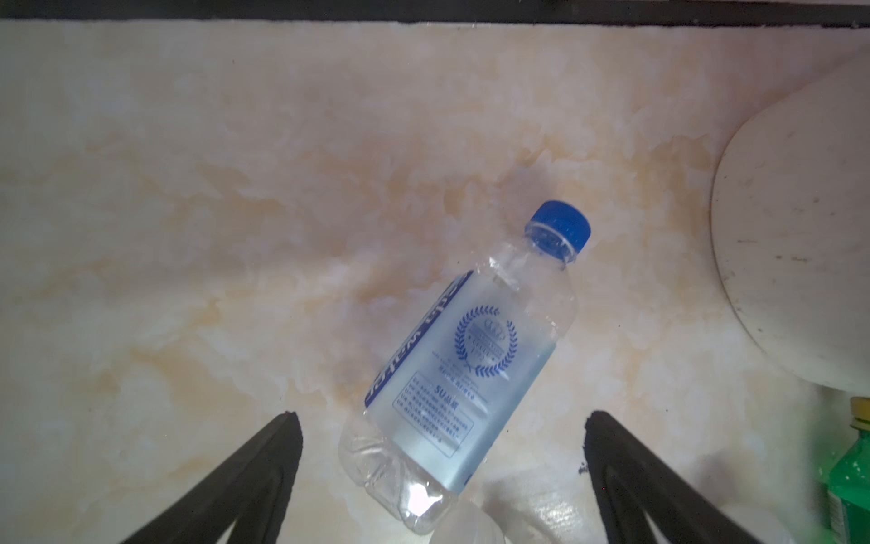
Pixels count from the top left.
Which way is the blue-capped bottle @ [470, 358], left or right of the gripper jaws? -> right
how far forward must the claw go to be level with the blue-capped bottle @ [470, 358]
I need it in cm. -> roughly 3.8 cm
